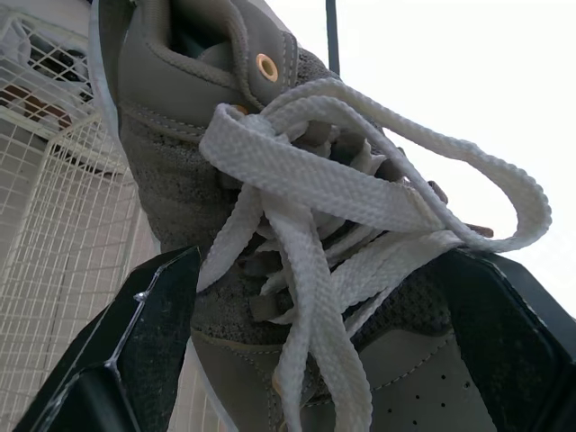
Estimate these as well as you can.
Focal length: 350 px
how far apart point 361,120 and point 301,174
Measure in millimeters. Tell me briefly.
From point 361,120 to point 301,174 it is 22 mm.
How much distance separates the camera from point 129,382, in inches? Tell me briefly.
In this image, the depth of point 129,382 is roughly 2.5 in.
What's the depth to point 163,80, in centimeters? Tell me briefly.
Point 163,80 sits 9.8 cm from the camera.
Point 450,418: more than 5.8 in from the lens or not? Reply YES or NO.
NO
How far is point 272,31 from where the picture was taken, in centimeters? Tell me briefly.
Along the camera's viewing axis, point 272,31 is 10.5 cm out.
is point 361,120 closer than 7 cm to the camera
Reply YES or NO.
NO
